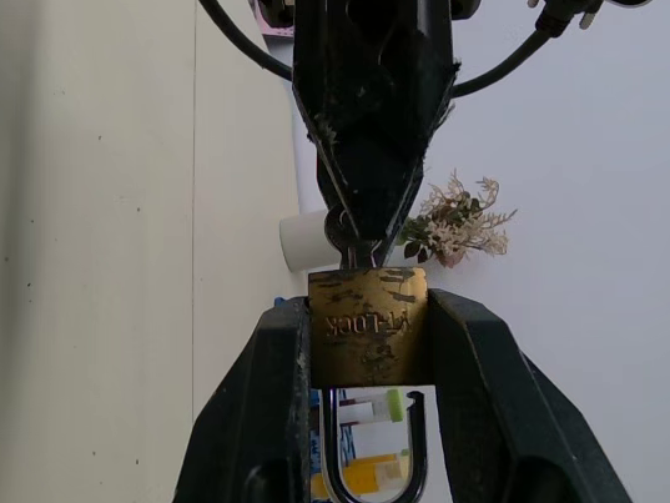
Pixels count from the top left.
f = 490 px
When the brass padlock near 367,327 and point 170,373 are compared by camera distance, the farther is point 170,373.
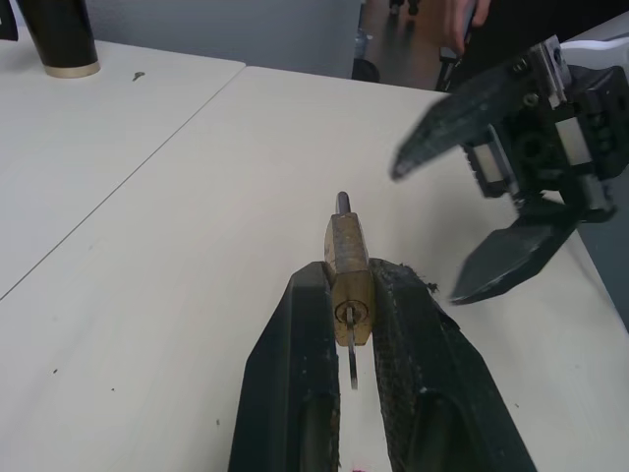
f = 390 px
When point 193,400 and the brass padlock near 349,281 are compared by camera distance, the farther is point 193,400.
